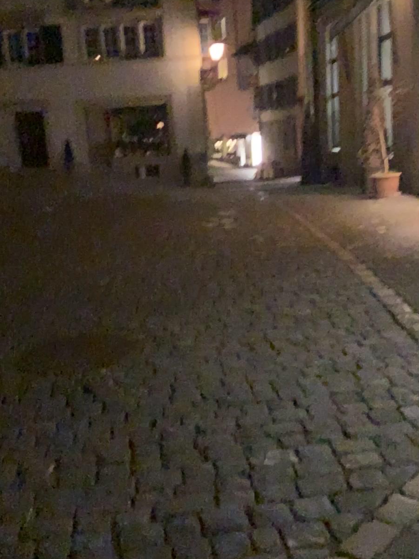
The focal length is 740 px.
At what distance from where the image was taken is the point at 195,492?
2812 mm

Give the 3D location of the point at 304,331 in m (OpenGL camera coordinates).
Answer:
(0.60, -0.33, -4.64)

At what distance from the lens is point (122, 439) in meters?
3.31

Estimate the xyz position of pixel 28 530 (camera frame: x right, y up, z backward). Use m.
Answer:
(-0.65, -0.90, -2.65)

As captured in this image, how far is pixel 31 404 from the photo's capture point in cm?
377

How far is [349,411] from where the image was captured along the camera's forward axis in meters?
3.41

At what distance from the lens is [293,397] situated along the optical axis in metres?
3.62

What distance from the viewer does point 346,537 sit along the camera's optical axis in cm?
243

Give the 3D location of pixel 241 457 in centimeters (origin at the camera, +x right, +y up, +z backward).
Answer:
(13, -74, -306)

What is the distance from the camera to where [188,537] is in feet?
8.26

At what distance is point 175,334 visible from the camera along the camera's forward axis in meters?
4.74

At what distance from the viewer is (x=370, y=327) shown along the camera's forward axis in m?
4.59
